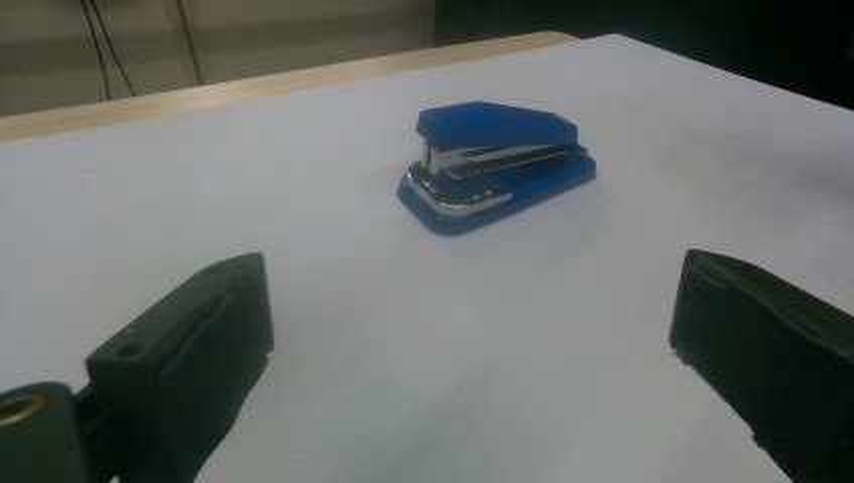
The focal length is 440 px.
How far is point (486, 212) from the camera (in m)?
0.247
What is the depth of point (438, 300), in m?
0.206
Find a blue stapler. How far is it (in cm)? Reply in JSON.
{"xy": [506, 157], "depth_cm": 26.0}
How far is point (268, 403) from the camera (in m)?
0.162
